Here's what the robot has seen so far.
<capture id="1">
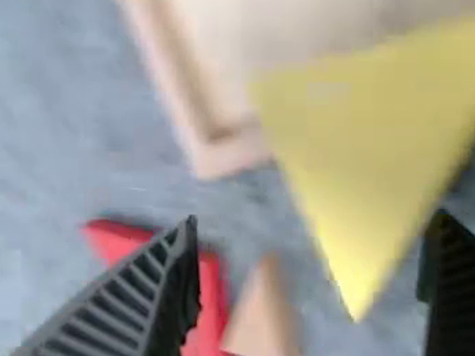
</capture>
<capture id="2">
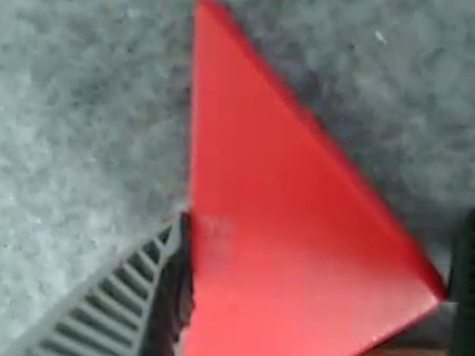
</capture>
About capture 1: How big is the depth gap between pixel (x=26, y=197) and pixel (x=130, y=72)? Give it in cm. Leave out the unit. 8.3
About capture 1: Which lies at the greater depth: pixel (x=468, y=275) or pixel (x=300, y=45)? pixel (x=300, y=45)
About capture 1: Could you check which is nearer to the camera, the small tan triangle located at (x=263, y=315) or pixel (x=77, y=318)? pixel (x=77, y=318)
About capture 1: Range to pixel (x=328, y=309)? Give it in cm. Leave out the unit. 19.6
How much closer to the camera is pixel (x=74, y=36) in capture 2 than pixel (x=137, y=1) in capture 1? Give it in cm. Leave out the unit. 9.2
